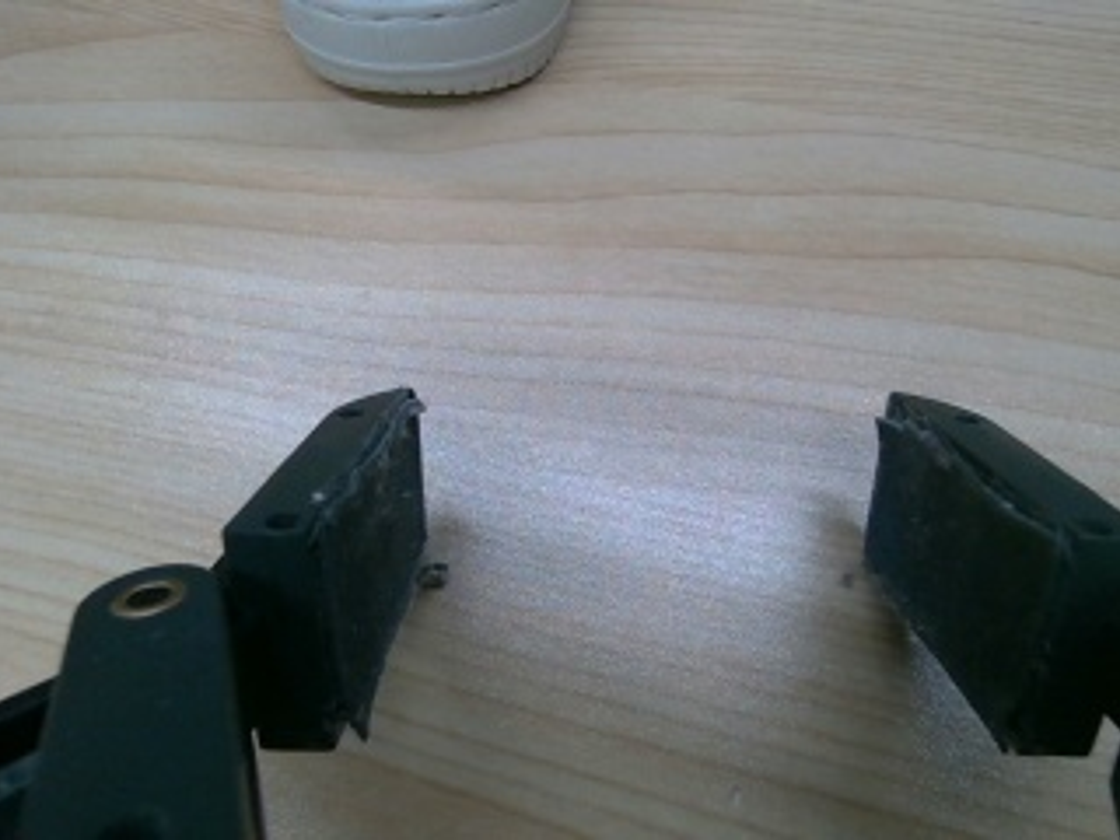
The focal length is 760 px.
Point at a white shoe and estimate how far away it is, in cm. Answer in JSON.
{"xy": [383, 43], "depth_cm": 13.7}
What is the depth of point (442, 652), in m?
0.099
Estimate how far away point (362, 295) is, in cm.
12.7
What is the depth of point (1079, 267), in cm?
13.2
